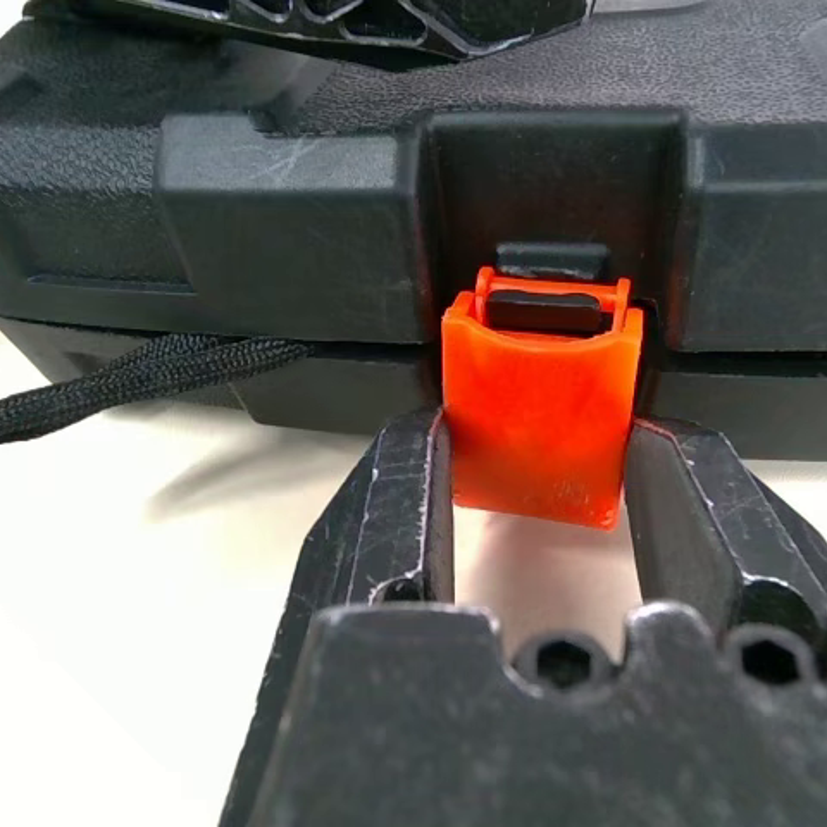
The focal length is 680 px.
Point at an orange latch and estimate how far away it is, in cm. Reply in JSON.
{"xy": [540, 354], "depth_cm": 9.0}
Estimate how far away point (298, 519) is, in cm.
13.3
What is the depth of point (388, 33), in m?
0.10
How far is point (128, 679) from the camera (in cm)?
11.7
